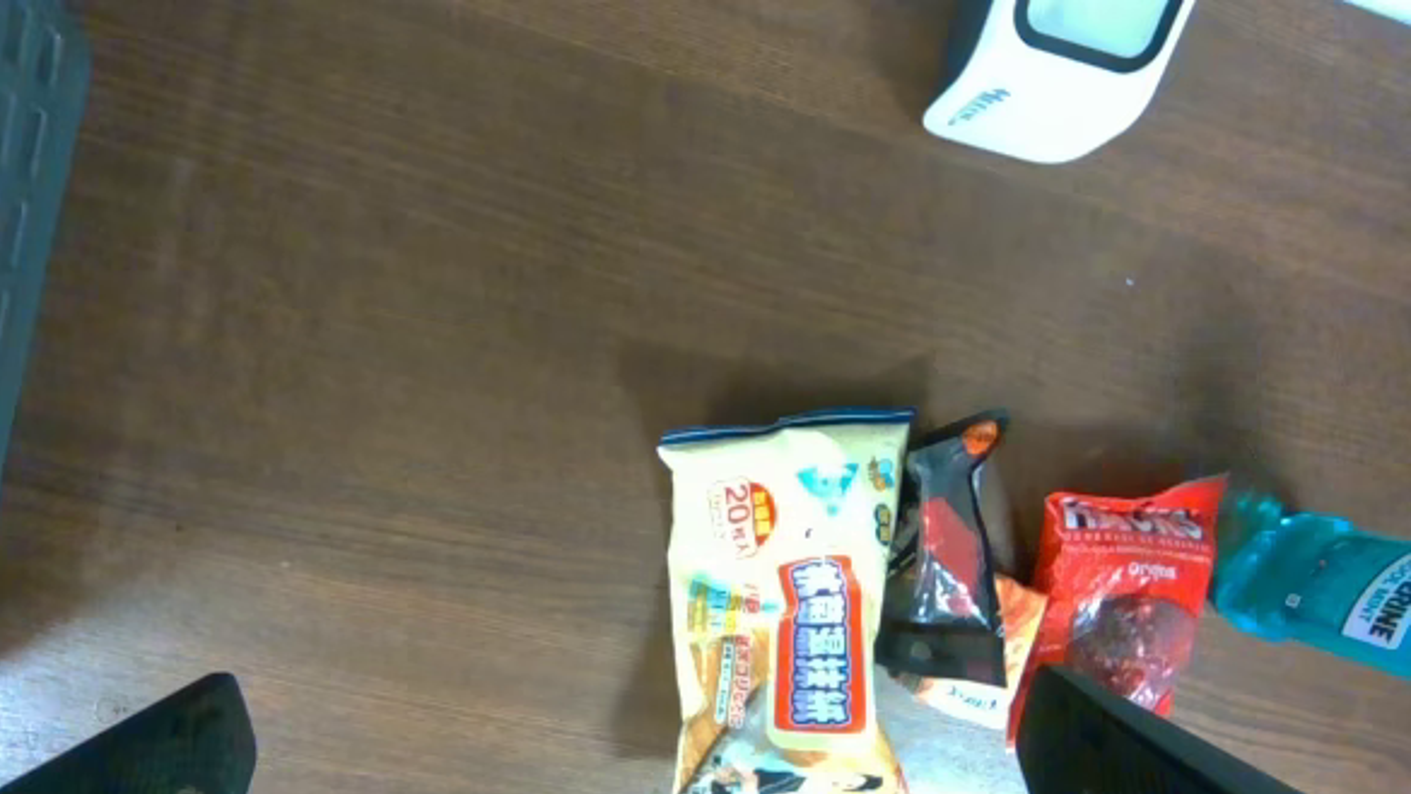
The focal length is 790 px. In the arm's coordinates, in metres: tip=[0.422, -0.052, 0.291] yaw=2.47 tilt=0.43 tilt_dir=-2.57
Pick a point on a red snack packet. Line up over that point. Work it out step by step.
Red snack packet: pixel (1125, 568)
Going straight down, the gripper lands at: (551, 473)
Gap right in the image ≈ 0.289 m
Gap up in the image ≈ -0.045 m
Image right, in the arm's axes = (cos(yaw), sin(yaw)) = (cos(2.47), sin(2.47)) = (-0.783, 0.622)
Image up, in the arm's axes = (-sin(yaw), cos(yaw)) = (-0.622, -0.783)
Move = gap right × image right + gap up × image up = 0.289 × (-0.783, 0.622) + (-0.045) × (-0.622, -0.783) = (-0.198, 0.215) m
New position = tip + move = (0.422, -0.052) + (-0.198, 0.215) = (0.224, 0.163) m
Distance to move = √((-0.198)² + 0.215²) = 0.292 m
Lined up before moving (within 0.02 m)? 0.292 ≥ 0.02, so no
